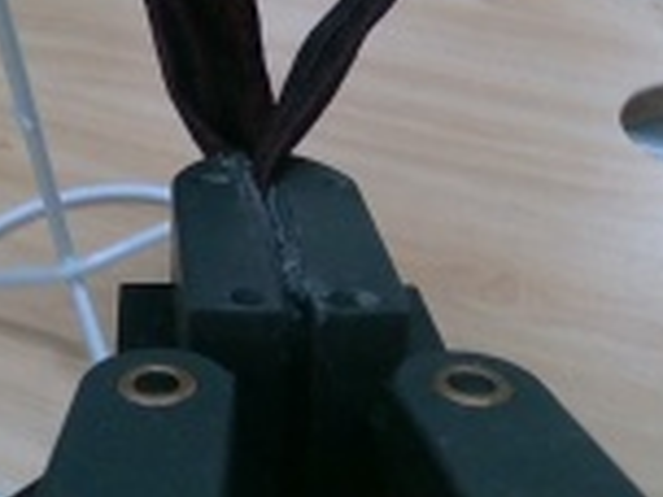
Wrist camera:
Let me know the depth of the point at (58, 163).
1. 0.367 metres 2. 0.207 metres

1.

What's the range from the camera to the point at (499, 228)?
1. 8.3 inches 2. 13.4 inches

2.

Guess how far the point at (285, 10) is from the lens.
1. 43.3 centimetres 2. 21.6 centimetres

1.

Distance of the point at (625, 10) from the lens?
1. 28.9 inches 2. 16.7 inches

2.

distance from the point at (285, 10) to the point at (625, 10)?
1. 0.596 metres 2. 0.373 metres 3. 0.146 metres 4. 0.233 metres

3.

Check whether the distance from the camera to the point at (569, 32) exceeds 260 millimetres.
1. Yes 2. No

1.

